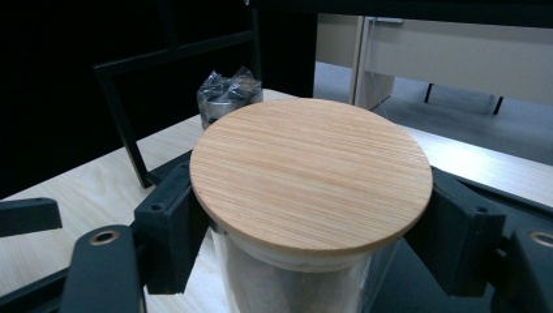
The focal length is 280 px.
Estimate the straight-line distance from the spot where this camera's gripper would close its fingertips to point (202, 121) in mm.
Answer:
156

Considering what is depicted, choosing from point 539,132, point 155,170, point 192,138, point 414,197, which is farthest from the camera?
point 539,132

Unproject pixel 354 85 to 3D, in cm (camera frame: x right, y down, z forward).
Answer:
(46.7, -42.7, 169.4)

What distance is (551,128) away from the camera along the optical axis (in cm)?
168.1

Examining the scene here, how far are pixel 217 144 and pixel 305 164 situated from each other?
2.4 centimetres

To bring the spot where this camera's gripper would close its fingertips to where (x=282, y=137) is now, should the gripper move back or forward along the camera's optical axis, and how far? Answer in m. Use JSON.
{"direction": "back", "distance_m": 0.036}

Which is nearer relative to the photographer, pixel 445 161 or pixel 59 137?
pixel 445 161

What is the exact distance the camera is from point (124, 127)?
0.928ft

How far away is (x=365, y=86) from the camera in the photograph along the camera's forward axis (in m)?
1.748

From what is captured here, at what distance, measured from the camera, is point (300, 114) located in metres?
0.086

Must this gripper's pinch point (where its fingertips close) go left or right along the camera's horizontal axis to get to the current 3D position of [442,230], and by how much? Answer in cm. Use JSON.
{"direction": "right", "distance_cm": 3.3}

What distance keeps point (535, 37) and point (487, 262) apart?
1.507 meters

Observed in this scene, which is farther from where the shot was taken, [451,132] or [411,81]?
[411,81]

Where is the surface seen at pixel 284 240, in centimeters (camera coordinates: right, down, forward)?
(0.2, 1.5, 5.2)

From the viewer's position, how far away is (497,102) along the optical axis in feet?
6.172

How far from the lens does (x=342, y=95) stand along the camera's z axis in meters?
2.163

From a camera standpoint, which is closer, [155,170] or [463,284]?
[463,284]

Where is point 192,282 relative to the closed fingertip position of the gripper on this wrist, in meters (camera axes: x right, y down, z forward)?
(-0.075, 0.093, 0.112)

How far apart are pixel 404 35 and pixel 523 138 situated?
0.931 m

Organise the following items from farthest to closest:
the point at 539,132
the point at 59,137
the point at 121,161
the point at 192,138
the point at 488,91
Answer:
1. the point at 539,132
2. the point at 488,91
3. the point at 59,137
4. the point at 192,138
5. the point at 121,161

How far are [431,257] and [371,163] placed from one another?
1.21 inches

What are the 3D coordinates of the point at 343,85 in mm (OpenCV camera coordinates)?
(555, -586, 2327)

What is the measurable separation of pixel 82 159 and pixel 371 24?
4.725 feet

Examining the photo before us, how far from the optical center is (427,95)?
2051 millimetres

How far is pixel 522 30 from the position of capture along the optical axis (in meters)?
1.123

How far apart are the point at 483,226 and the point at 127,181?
0.353 m

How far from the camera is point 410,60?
1.468 m
